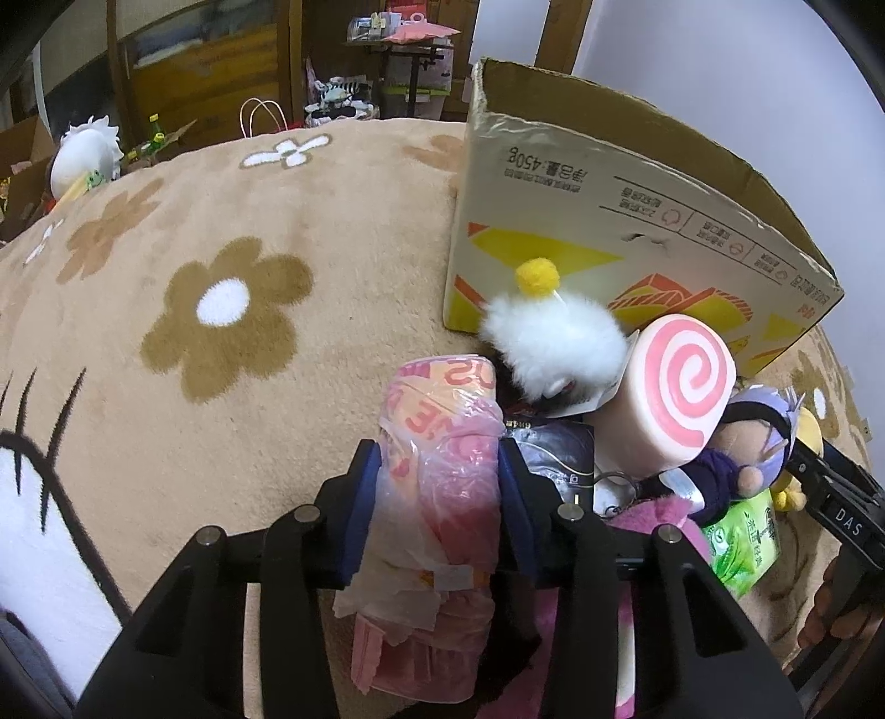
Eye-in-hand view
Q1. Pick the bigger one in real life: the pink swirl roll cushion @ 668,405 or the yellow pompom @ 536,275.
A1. pink swirl roll cushion

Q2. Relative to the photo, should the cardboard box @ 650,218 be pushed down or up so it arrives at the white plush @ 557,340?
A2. down

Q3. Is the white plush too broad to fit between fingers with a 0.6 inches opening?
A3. Yes.

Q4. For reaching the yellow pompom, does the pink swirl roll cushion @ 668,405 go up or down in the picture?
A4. up

